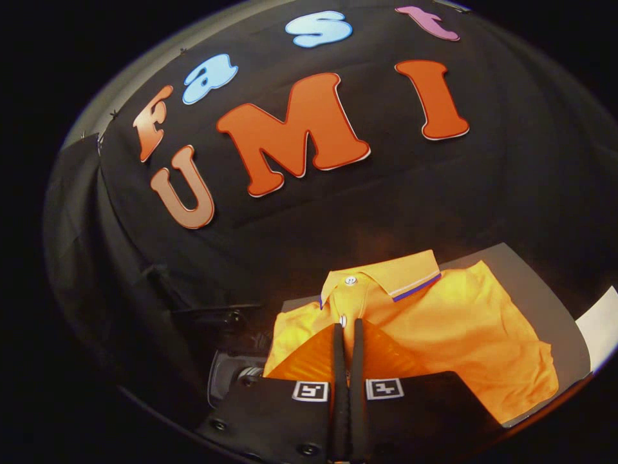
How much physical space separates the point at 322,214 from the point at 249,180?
0.26m

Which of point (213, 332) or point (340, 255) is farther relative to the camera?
point (340, 255)

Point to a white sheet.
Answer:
(603, 326)

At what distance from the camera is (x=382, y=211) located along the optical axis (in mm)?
593

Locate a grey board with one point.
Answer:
[530,290]

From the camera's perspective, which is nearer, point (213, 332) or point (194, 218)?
point (213, 332)

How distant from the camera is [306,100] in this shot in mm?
457

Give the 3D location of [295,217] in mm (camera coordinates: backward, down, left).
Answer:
(-653, -51, 44)

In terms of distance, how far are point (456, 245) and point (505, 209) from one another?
246 mm

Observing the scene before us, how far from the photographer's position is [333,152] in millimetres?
527

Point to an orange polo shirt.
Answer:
[445,328]

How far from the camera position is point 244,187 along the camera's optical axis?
24.55 inches

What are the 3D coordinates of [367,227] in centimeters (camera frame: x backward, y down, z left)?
(-62.9, -1.8, -17.8)

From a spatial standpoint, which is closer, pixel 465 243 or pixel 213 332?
pixel 213 332

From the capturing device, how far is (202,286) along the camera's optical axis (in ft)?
3.15

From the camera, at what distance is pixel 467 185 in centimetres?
49.0

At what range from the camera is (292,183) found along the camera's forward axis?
23.41 inches

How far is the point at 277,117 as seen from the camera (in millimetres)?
495

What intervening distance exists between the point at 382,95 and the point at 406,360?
608mm

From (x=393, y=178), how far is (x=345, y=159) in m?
0.15
